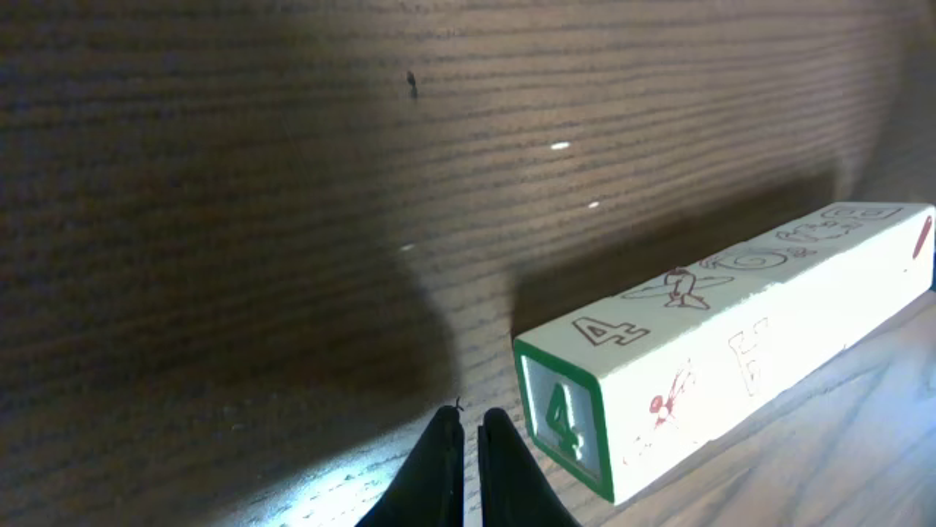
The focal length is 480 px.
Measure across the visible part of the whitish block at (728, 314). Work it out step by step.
Actual size ~ 4.0 cm
Opposite edges: (704, 259), (766, 400)
Size in pixels = sqrt((766 - 704)**2 + (400 - 259)**2) = 154 px
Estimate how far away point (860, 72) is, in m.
0.18
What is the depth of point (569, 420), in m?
0.10
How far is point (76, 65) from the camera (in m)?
0.07
